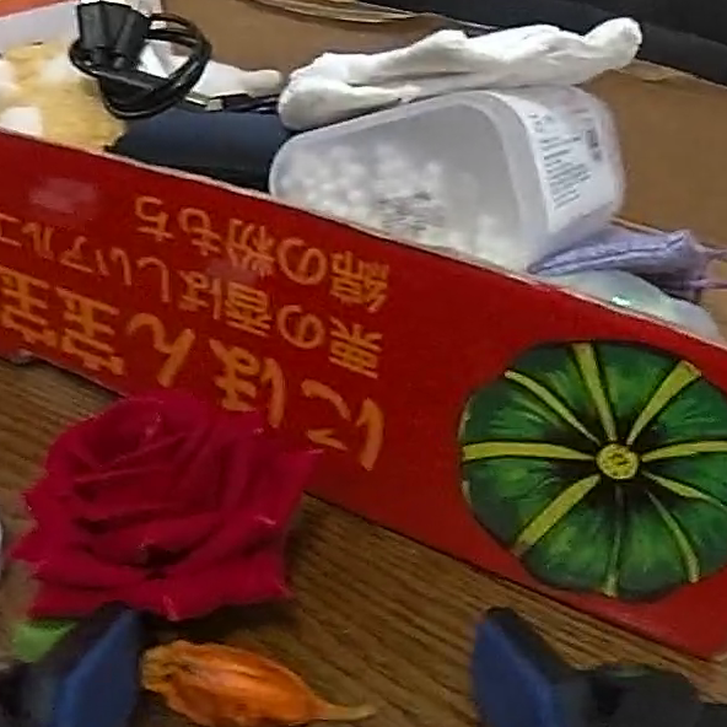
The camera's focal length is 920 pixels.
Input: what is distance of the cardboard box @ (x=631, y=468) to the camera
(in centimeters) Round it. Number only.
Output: 16
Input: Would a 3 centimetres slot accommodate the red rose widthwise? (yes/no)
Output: no
